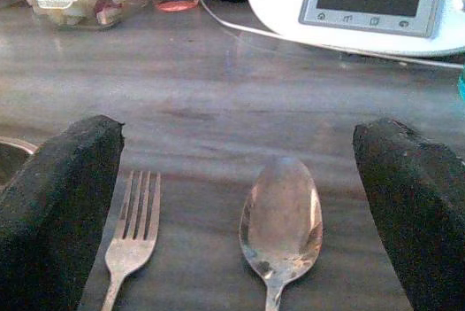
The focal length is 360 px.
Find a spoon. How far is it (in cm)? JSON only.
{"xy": [280, 219], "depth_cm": 19.3}
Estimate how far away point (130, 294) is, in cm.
16.4
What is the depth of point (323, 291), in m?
0.158
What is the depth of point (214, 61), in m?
0.379
